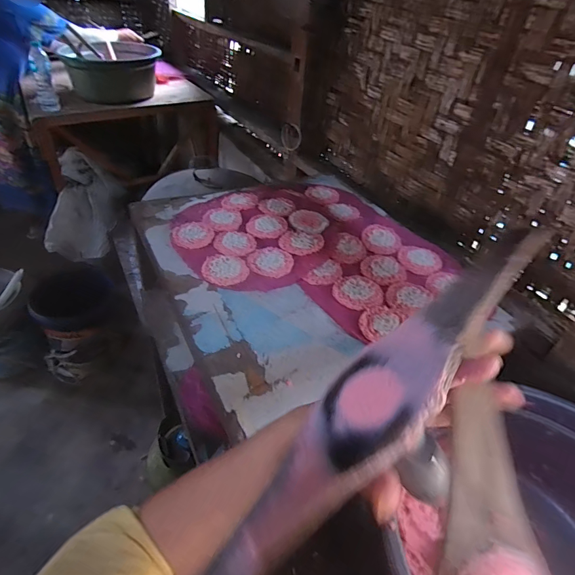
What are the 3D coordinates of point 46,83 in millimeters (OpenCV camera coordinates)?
(-866, -732, 1249)

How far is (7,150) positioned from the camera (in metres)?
1.677

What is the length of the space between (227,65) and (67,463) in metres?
1.775

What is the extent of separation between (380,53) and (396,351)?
0.986 metres

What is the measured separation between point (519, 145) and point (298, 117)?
2.269 feet

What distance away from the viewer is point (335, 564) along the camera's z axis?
54.8 cm

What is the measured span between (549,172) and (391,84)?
0.447 metres

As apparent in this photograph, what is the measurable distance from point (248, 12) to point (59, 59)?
765mm

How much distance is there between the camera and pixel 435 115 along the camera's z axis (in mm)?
888

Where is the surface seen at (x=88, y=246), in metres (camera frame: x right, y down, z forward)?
(-0.889, -0.182, 1.600)

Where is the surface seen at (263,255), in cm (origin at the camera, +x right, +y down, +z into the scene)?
(-4.7, -6.0, 68.6)

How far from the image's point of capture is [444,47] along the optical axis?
32.10 inches

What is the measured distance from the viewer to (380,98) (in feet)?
3.299

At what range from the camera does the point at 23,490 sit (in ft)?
4.093

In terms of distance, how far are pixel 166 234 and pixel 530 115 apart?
28.47 inches

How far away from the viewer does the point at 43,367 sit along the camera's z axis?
4.882 feet

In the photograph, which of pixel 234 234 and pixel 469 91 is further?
pixel 469 91

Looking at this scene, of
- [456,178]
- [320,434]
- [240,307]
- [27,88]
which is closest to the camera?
[320,434]

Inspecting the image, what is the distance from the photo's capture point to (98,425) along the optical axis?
1314 mm

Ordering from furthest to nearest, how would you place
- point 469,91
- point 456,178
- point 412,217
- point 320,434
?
point 412,217
point 456,178
point 469,91
point 320,434

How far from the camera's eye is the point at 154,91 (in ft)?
5.427

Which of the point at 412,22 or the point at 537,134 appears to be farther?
the point at 412,22

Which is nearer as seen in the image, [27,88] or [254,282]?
[254,282]
